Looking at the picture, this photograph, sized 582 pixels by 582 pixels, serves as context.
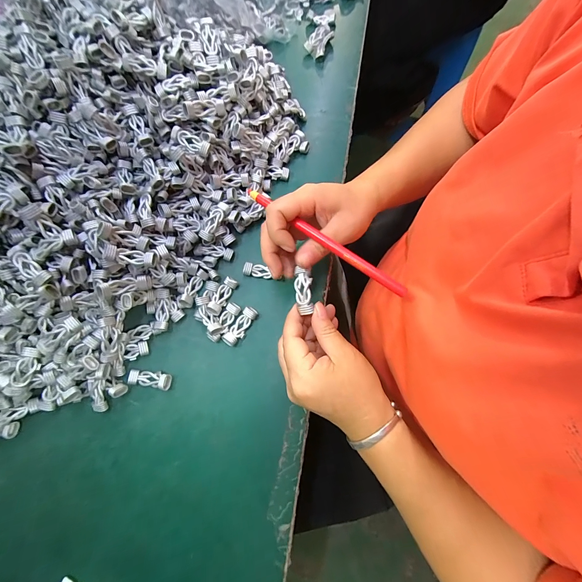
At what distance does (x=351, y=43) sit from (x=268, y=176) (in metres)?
0.256

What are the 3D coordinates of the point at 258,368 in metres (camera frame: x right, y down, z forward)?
(-0.035, 0.083, 0.302)

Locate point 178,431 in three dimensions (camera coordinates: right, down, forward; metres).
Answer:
(-0.113, 0.142, 0.288)

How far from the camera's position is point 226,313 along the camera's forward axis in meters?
0.313

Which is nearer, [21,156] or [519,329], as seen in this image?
[519,329]

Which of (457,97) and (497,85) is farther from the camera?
(457,97)

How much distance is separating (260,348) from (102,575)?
0.784ft

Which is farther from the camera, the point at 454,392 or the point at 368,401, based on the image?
the point at 368,401

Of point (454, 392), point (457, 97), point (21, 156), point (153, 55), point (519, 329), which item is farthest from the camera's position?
point (153, 55)

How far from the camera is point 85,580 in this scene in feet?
0.839

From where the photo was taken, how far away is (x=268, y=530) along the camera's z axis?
26.2cm

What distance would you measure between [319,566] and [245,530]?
2.823 ft

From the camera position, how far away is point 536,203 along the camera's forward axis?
157 millimetres

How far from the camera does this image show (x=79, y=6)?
0.957 feet

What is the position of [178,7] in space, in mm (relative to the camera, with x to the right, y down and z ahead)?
(-158, -395, 390)

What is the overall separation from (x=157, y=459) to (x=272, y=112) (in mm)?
387

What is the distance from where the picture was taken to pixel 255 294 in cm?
32.1

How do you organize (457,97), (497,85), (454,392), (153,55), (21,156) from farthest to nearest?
(153,55)
(457,97)
(21,156)
(497,85)
(454,392)

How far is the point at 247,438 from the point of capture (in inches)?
11.18

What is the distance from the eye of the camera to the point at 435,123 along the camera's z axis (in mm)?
287

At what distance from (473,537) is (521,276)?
0.590 feet

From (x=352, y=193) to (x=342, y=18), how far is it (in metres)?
0.359

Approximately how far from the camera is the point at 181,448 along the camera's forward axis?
0.283 metres
